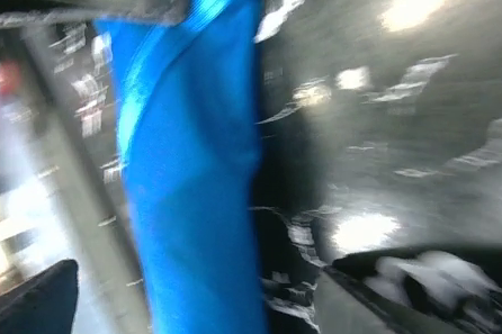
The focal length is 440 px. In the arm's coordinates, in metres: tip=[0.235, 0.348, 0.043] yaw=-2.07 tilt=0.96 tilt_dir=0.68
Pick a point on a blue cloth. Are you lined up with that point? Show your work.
Blue cloth: at (186, 77)
Spot straight below the gripper: (224, 258)
Error right in the image ≈ -0.022 m
Error up in the image ≈ 0.059 m
Image right, in the arm's axes = (cos(yaw), sin(yaw)) = (cos(-2.07), sin(-2.07)) = (-0.479, -0.878)
Image up, in the arm's axes = (-sin(yaw), cos(yaw)) = (0.878, -0.479)
Move = error right * image right + error up * image up = -0.022 * (-0.479, -0.878) + 0.059 * (0.878, -0.479) = (0.062, -0.009) m
New position = tip + move = (0.235, 0.348) + (0.062, -0.009) = (0.297, 0.339) m
Distance to move = sqrt(0.062^2 + (-0.009)^2) = 0.063 m
Lined up (within 0.02 m)? 0.063 >= 0.02, so no
